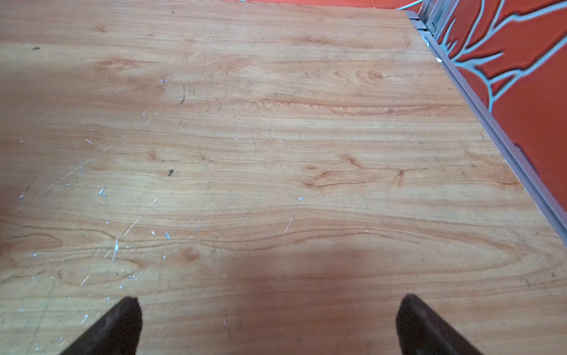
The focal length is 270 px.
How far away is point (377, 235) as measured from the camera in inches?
7.69

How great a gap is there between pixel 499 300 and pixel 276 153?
17.2 cm

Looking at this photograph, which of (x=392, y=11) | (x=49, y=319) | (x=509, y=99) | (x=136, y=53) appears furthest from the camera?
(x=392, y=11)

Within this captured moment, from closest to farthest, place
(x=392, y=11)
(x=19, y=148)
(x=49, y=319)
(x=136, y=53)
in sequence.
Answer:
1. (x=49, y=319)
2. (x=19, y=148)
3. (x=136, y=53)
4. (x=392, y=11)

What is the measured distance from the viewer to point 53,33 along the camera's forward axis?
0.915 ft

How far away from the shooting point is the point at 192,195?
0.638 ft

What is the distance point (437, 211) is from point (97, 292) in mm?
232

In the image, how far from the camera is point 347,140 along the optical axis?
0.793 feet

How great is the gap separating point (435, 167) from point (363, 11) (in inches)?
10.23

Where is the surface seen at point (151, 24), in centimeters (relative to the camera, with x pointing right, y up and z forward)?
(-16.1, 17.4, 31.0)

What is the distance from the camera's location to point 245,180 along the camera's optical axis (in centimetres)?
20.7

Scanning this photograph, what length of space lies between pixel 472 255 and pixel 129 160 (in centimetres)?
25.6

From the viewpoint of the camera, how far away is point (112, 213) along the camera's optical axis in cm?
17.9

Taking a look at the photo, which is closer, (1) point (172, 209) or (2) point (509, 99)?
(1) point (172, 209)

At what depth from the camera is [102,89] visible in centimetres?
24.1

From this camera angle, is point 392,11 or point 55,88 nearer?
point 55,88

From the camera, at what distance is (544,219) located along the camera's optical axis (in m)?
0.22

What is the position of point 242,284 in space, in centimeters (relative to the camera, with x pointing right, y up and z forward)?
(-2.5, -5.9, 16.7)

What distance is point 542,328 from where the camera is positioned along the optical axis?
0.579ft

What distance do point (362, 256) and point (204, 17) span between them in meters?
0.32

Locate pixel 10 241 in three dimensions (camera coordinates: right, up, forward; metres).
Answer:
(-0.169, -0.037, 0.162)

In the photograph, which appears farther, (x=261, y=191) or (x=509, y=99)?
(x=509, y=99)

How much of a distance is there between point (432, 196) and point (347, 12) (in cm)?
28.0
